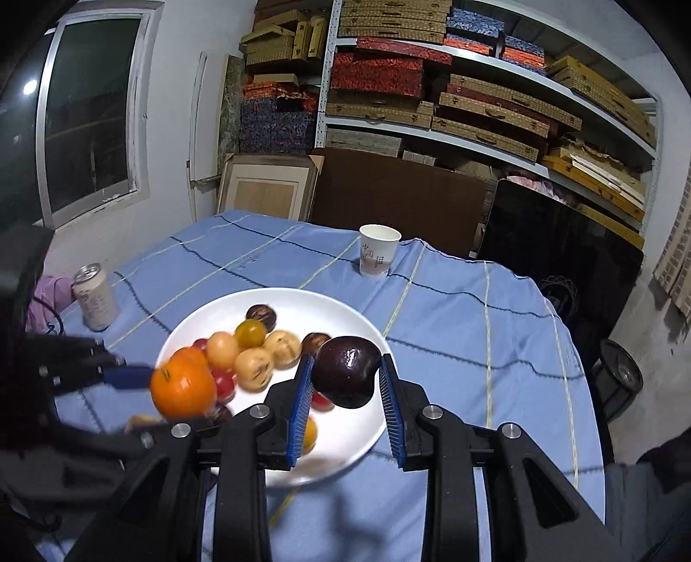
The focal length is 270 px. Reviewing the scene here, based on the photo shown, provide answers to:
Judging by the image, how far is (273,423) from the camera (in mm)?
72

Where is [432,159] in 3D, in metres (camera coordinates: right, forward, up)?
(0.417, 1.130, 0.660)

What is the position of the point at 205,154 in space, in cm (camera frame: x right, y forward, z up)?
(-84.7, 126.2, 83.3)

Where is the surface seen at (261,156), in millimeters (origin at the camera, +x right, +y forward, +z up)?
(-488, 1302, 782)

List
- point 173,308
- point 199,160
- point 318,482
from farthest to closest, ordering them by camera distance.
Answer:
point 199,160 → point 173,308 → point 318,482

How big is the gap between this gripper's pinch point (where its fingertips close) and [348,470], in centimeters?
14.4

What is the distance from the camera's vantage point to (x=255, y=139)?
1385 mm

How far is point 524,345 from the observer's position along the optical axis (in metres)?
0.353

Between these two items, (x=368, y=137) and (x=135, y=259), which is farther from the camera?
(x=368, y=137)

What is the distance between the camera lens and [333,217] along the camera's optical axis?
1.340 m

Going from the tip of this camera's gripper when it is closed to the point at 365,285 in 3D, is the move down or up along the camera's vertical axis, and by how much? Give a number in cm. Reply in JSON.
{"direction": "up", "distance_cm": 5.3}

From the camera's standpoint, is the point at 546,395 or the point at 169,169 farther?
the point at 169,169

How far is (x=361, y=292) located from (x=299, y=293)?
0.125 m

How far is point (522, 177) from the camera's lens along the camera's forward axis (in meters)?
0.987

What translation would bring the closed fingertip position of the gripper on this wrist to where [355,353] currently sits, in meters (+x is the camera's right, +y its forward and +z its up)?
(0.002, -0.018, 0.011)

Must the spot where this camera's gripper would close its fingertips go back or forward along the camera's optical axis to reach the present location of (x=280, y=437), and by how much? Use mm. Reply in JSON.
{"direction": "back", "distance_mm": 63}

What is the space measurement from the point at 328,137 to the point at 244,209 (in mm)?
626

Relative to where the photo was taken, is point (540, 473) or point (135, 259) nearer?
point (540, 473)

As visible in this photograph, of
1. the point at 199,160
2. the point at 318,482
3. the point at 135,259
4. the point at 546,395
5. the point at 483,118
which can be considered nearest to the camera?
the point at 318,482

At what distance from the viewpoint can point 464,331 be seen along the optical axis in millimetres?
380

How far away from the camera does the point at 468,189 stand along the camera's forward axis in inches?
42.48

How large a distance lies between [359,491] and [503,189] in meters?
1.189

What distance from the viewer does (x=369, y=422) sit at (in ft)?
0.741

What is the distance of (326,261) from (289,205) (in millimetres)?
946

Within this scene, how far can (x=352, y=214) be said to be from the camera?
130.5cm

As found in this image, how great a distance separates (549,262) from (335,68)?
4.449 feet

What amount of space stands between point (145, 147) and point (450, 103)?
148.2 cm
